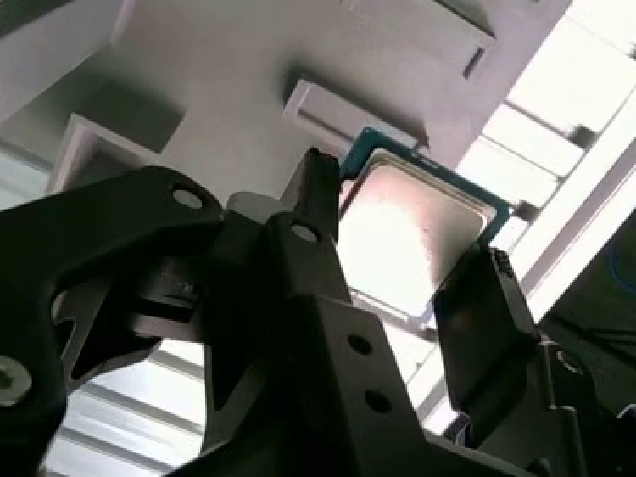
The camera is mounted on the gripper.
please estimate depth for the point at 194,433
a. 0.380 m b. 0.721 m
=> a
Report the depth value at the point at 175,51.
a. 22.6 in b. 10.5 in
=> b
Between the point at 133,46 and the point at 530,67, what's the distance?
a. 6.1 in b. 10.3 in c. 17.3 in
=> a
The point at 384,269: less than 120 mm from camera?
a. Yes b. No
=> b
